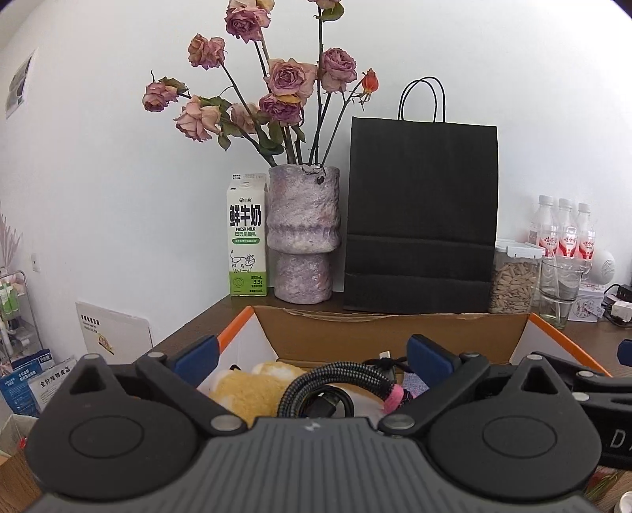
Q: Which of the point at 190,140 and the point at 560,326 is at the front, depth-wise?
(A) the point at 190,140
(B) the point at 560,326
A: (B)
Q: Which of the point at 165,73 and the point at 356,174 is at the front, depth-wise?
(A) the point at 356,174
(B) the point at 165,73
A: (A)
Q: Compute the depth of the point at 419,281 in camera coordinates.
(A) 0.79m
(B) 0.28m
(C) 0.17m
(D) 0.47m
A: (D)
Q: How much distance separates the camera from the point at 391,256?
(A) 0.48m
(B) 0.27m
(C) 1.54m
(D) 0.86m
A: (A)
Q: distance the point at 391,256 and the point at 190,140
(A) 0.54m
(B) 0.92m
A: (A)
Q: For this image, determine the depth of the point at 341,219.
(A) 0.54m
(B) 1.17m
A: (A)
